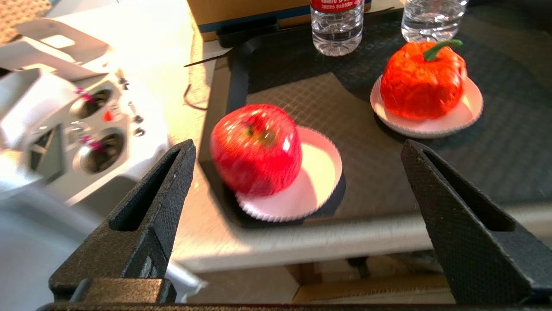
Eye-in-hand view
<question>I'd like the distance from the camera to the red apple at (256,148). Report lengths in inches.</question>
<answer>9.0 in</answer>
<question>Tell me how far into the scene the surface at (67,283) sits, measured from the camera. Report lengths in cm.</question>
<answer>6.3 cm</answer>
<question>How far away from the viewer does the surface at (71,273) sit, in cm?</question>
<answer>6.5 cm</answer>
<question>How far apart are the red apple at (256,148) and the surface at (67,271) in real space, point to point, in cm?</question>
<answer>17.0 cm</answer>
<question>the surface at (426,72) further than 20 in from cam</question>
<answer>no</answer>
